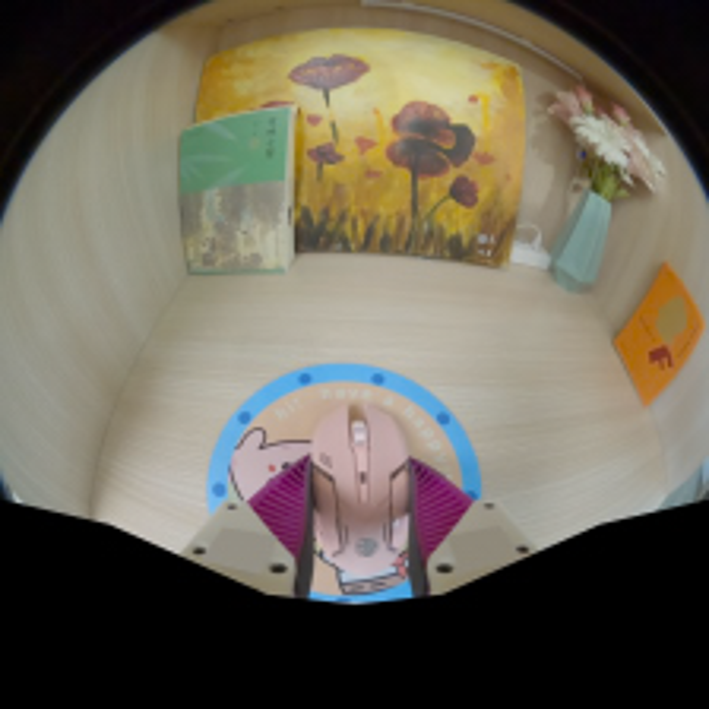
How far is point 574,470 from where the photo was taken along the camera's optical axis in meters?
0.185

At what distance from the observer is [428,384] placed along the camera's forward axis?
0.826 ft

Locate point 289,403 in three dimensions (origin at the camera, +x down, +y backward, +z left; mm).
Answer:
(43, -233, 57)

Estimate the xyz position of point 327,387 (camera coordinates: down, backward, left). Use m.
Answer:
(0.030, -0.245, 0.024)

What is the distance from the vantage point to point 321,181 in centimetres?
32.5

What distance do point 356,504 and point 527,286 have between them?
0.412 m

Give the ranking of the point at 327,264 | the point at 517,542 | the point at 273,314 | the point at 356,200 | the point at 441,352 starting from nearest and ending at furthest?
the point at 517,542 < the point at 441,352 < the point at 273,314 < the point at 356,200 < the point at 327,264

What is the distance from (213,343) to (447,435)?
0.254 metres

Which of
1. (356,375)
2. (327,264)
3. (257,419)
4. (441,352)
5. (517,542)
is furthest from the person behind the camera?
(327,264)

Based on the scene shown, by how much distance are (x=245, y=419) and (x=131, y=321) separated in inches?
7.80

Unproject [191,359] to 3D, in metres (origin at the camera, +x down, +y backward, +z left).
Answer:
(0.006, -0.262, 0.176)

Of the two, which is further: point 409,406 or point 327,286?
point 327,286

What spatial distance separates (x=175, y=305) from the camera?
321mm

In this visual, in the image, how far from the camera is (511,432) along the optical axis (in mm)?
218

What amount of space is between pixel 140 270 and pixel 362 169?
31.4 cm

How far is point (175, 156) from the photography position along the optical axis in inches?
9.52

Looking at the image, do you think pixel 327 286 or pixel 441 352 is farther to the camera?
pixel 327 286

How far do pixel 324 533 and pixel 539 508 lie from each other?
0.597 ft

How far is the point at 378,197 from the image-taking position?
33.6 cm

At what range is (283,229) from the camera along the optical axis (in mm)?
329

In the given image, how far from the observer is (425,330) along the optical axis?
0.297 metres

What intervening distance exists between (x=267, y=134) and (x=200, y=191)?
121 millimetres

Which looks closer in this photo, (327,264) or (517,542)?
(517,542)
